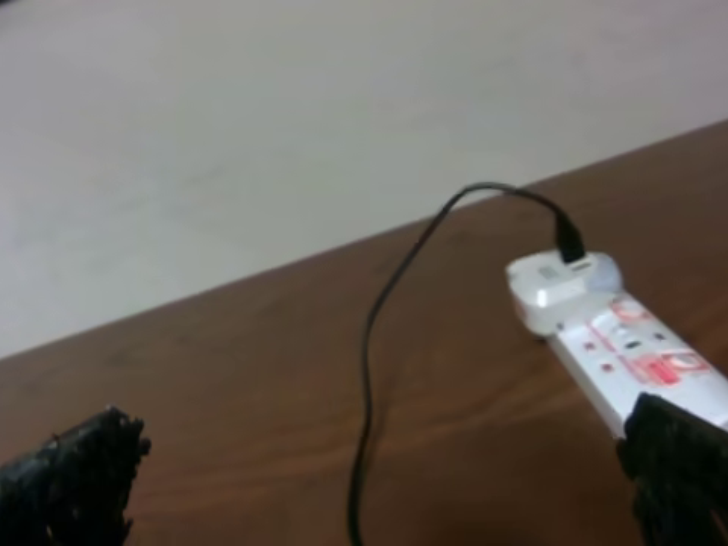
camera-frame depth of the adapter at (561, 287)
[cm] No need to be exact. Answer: 33
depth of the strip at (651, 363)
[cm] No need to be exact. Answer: 29
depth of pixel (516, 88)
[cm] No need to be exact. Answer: 57
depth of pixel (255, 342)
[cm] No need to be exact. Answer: 51
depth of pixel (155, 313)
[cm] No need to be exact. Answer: 66
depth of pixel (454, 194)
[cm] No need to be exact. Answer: 62
